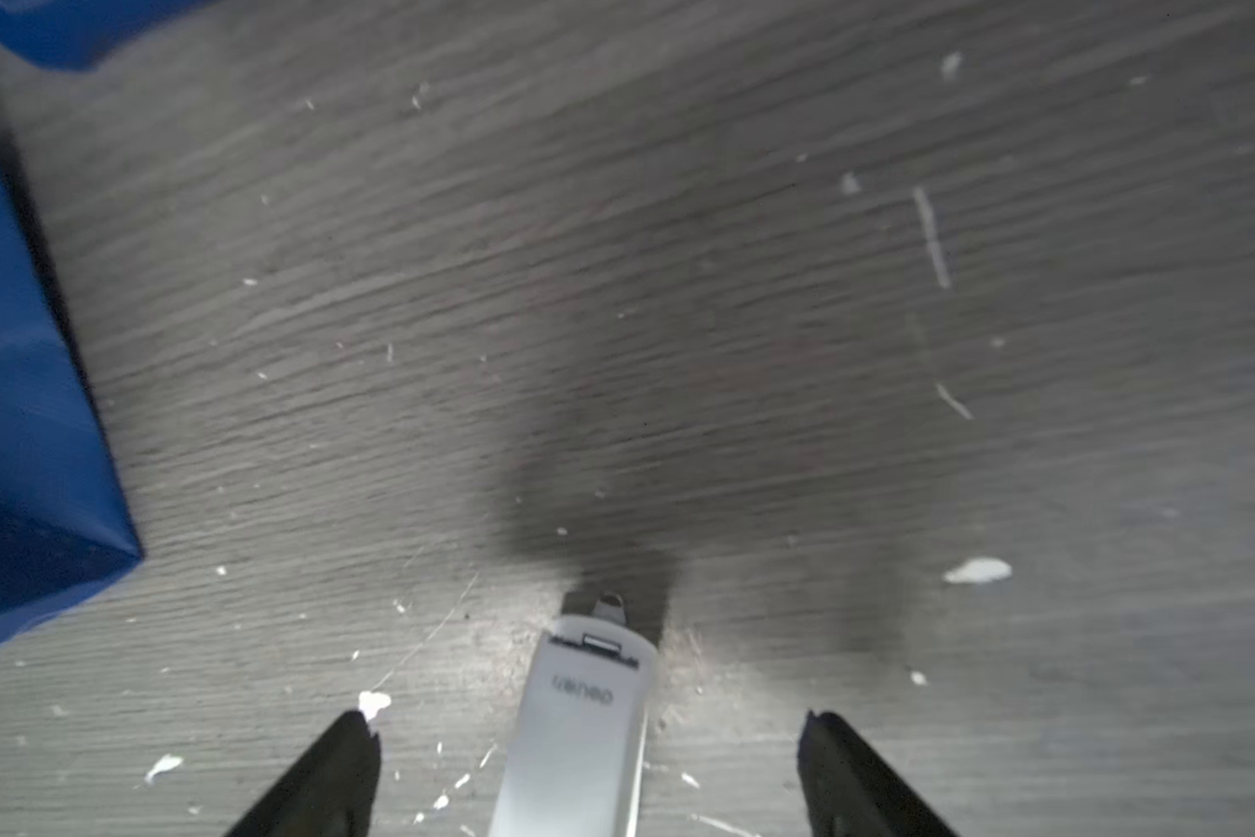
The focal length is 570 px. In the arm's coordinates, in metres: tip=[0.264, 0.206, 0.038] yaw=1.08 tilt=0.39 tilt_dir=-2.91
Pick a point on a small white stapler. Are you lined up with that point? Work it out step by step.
Small white stapler: pixel (568, 784)
Where the gripper would land: (609, 739)
Error right in the picture ≈ -0.004 m
Error up in the picture ≈ -0.001 m
Picture right, in the arm's axes = (cos(yaw), sin(yaw)) = (cos(1.08), sin(1.08)) = (0.471, 0.882)
Picture up, in the arm's axes = (-sin(yaw), cos(yaw)) = (-0.882, 0.471)
Move = error right × picture right + error up × picture up = -0.004 × (0.471, 0.882) + (-0.001) × (-0.882, 0.471) = (-0.001, -0.004) m
New position = tip + move = (0.264, 0.206) + (-0.001, -0.004) = (0.263, 0.202) m
Distance to move = √((-0.001)² + (-0.004)²) = 0.004 m
Lined up (within 0.02 m)? 0.004 < 0.02, so yes
